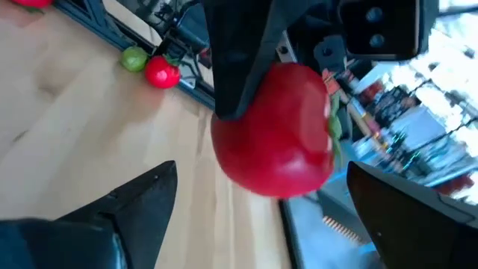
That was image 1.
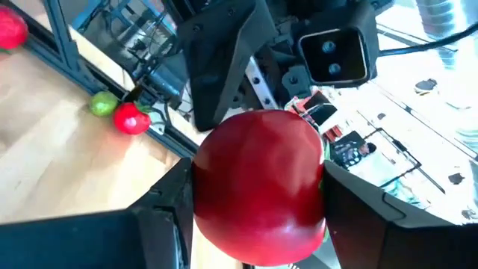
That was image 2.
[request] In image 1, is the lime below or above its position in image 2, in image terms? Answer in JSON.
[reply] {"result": "above"}
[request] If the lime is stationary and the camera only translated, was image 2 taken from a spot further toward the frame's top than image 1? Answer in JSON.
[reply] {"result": "yes"}
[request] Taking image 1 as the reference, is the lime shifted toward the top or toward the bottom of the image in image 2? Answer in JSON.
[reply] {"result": "toward the bottom"}
